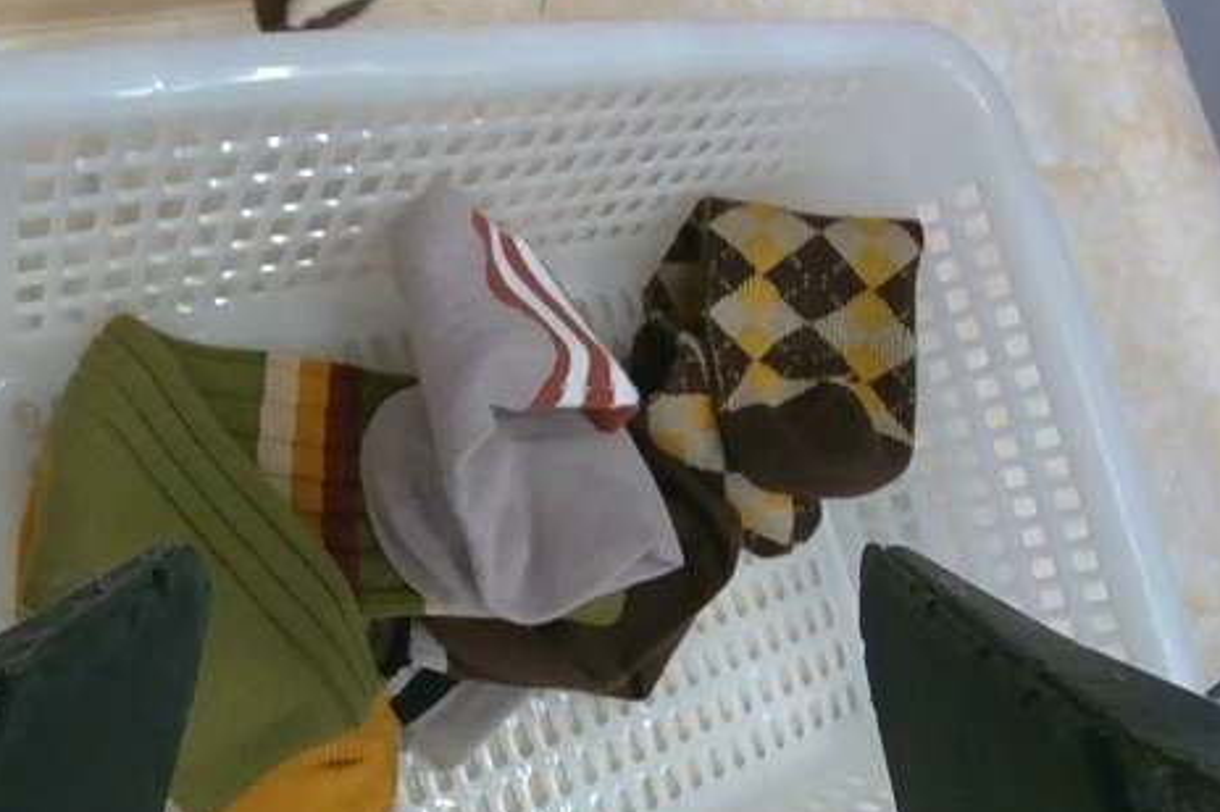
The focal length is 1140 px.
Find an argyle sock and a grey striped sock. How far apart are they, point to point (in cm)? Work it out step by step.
Argyle sock: at (800, 337), depth ≈ 37.1 cm
Grey striped sock: at (500, 469), depth ≈ 30.0 cm
Offset in the image plane ≈ 10.4 cm
Depth offset = 37.1 - 30.0 = 7.1 cm
Distance = sqrt(offset in the image plane^2 + depth offset^2) = sqrt(10.4^2 + 7.1^2) = 12.6 cm
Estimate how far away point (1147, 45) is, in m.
0.617
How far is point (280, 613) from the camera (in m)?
0.288
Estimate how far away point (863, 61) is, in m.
0.341
